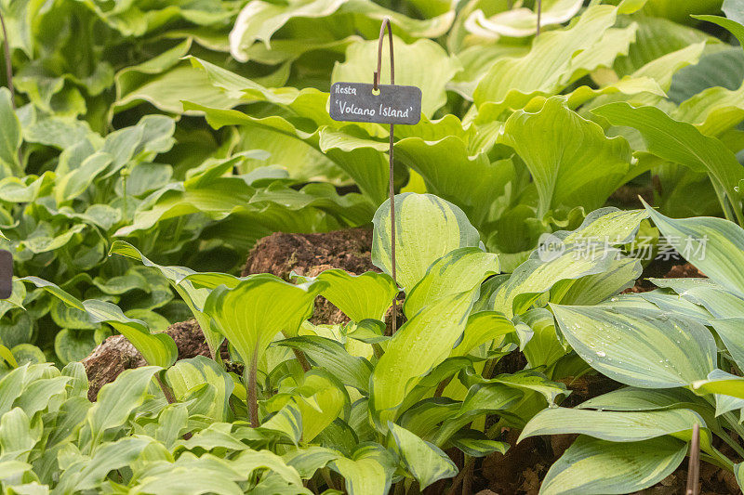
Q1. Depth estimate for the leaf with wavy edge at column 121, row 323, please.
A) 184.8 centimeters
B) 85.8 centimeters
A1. B

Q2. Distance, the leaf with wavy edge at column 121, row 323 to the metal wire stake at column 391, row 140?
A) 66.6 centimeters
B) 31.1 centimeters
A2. B

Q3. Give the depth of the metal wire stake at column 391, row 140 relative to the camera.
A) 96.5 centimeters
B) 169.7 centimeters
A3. A

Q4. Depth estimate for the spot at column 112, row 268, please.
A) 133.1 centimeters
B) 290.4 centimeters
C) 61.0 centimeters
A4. A

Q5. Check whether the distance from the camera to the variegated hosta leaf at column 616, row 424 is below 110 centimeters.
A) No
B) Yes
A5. B

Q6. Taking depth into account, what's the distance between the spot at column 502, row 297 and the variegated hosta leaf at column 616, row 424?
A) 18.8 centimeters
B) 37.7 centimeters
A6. A

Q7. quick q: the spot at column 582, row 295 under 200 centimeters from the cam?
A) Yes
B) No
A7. A

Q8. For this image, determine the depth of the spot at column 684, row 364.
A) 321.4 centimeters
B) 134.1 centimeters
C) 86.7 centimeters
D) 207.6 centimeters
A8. C

